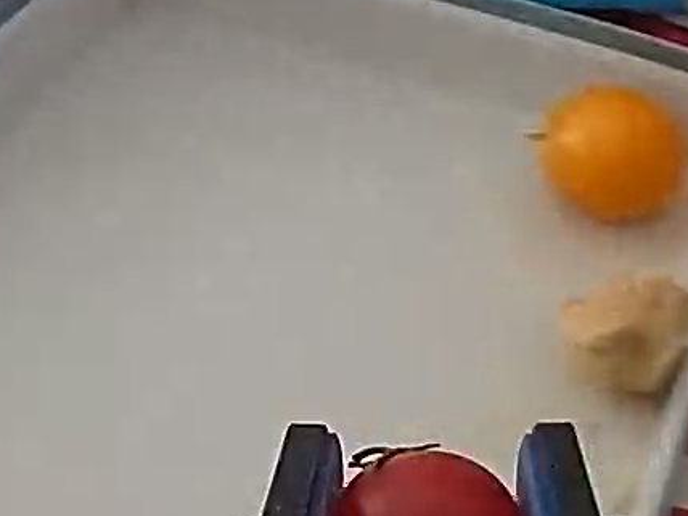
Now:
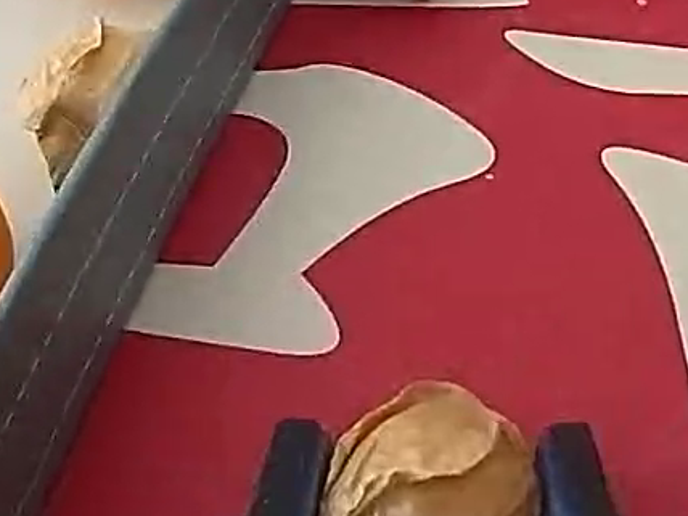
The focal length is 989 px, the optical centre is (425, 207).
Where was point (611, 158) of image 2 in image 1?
out of view
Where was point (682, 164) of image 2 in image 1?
out of view
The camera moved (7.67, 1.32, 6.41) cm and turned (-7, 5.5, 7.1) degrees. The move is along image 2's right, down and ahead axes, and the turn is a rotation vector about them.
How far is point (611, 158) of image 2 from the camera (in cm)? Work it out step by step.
Match in image 1: out of view, so can't triangulate
Estimated depth ~ 16.6 cm
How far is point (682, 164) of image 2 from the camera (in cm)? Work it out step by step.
Match in image 1: out of view, so can't triangulate
Estimated depth ~ 16.6 cm
